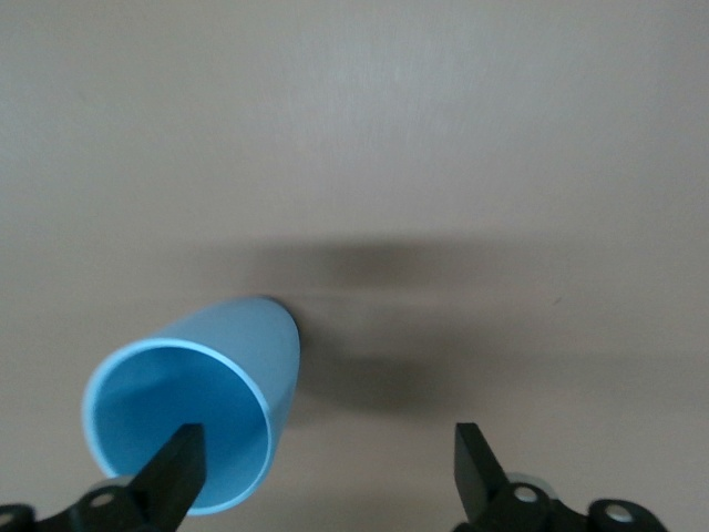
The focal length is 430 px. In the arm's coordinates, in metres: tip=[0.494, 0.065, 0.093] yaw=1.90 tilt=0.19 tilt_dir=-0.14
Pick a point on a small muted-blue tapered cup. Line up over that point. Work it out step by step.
Small muted-blue tapered cup: at (199, 399)
Spot straight below the gripper: (354, 331)
Offset right in the image ≈ -0.083 m
Offset up in the image ≈ -0.026 m
Image right, in the arm's axes = (cos(yaw), sin(yaw)) = (cos(1.90), sin(1.90)) = (-0.323, 0.946)
Image up, in the arm's axes = (-sin(yaw), cos(yaw)) = (-0.946, -0.323)
Move = offset right × image right + offset up × image up = -0.083 × (-0.323, 0.946) + (-0.026) × (-0.946, -0.323) = (0.051, -0.070) m
Goal = tip + move = (0.494, 0.065) + (0.051, -0.070) = (0.545, -0.005) m
Distance to move = √(0.051² + (-0.070)²) = 0.087 m
Already lined up (within 0.02 m)? 0.087 ≥ 0.02, so no
